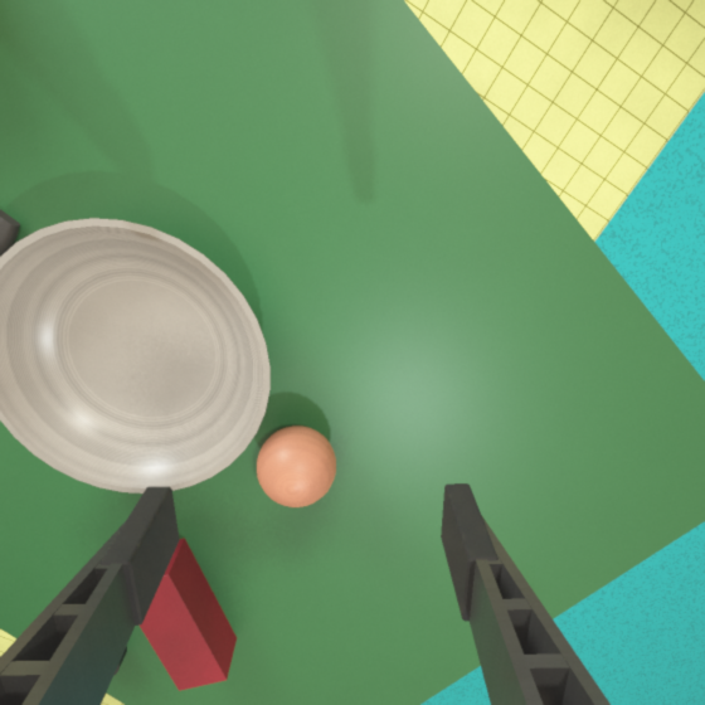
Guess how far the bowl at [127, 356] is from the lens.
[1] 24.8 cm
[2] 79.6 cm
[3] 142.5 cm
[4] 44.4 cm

[1] 24.8 cm

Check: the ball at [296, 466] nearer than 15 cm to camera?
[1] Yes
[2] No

[2] No

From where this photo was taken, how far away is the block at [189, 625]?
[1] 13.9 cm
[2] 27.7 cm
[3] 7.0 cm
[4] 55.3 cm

[2] 27.7 cm

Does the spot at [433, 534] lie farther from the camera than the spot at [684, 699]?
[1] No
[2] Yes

[1] No

